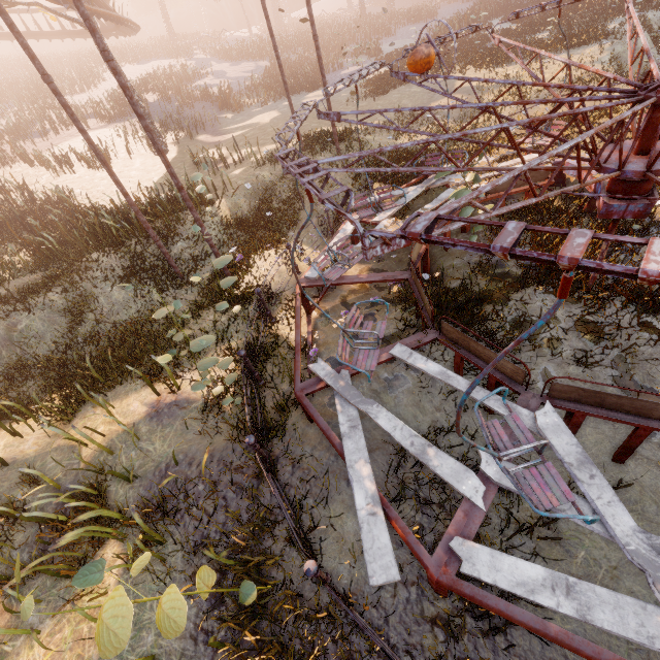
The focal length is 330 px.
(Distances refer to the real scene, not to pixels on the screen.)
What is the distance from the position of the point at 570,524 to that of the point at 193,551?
17.6 feet

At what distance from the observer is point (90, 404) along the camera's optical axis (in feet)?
26.6

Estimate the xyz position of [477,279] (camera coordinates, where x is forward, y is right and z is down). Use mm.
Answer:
(7801, 3498, -1182)

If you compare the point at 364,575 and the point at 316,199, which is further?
the point at 316,199

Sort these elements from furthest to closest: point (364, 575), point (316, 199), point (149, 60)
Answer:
point (149, 60), point (316, 199), point (364, 575)

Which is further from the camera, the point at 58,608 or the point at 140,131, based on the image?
the point at 140,131

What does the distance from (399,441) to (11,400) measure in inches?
418

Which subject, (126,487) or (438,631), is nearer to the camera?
(438,631)

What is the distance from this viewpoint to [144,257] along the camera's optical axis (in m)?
11.0

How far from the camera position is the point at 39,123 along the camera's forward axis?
22797 mm

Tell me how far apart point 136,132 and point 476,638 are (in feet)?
90.6

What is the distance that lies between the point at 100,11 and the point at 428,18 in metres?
42.7

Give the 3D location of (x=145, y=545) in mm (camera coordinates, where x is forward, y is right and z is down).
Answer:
(5172, -2885, 3370)

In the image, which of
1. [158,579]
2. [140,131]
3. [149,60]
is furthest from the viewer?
[149,60]

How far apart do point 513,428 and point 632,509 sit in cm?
252

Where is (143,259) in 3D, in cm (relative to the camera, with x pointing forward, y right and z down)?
(1141, -643, -244)

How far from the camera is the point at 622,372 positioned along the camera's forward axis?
18.5ft

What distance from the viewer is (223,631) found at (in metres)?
4.59

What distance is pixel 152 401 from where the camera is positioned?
7.53 m

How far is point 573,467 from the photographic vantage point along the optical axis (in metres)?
3.75

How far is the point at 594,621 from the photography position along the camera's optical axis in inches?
117

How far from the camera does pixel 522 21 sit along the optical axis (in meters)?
24.4

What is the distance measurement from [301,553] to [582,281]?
7.09m
